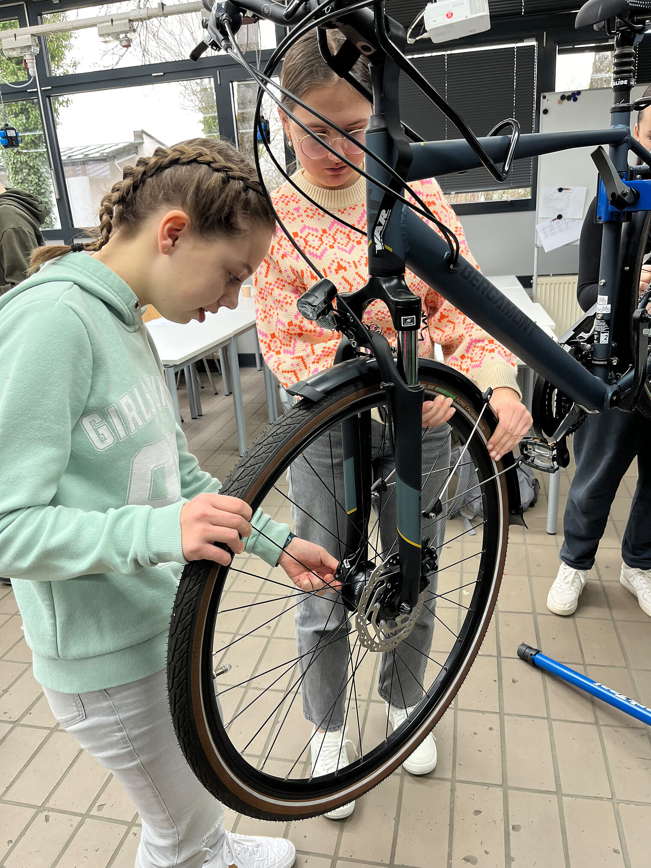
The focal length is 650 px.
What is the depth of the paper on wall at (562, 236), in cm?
369.1
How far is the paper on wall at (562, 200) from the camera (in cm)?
368.4
